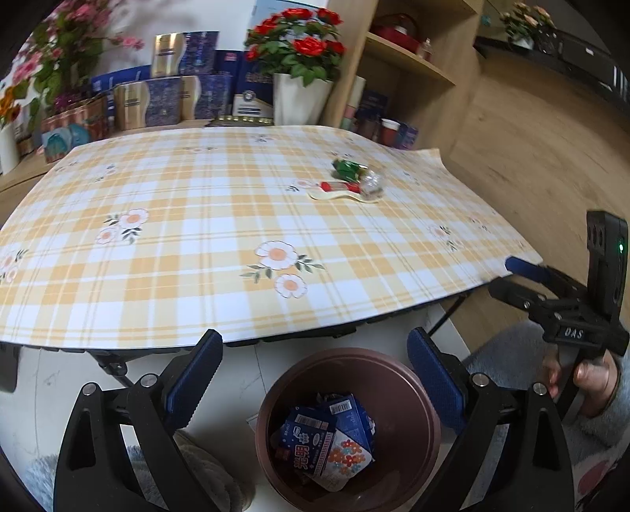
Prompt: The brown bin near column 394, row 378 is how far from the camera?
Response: 33.9 centimetres

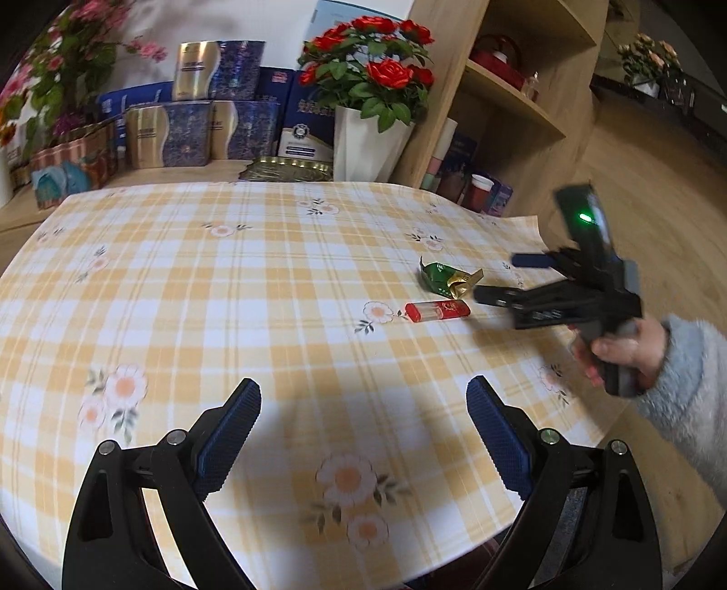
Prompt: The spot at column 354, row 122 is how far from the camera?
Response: 47.2 centimetres

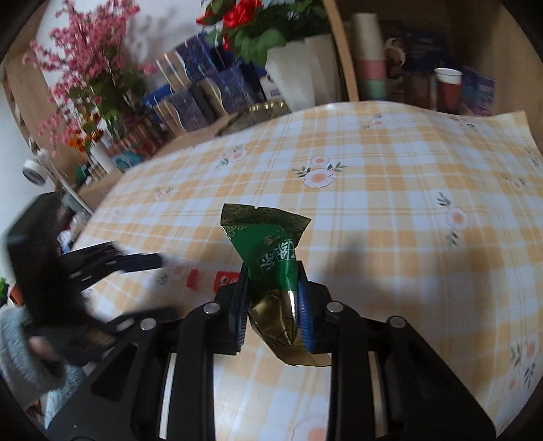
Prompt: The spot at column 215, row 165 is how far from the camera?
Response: 37.2 centimetres

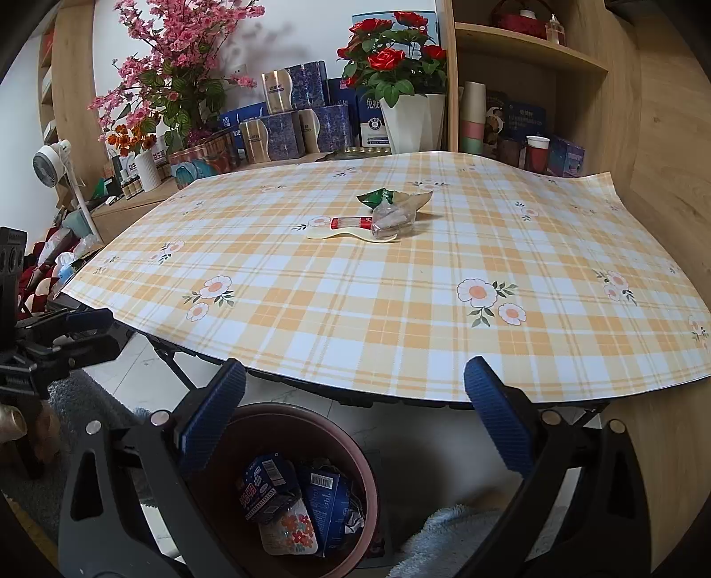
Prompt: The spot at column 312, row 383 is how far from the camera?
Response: 18.0 centimetres

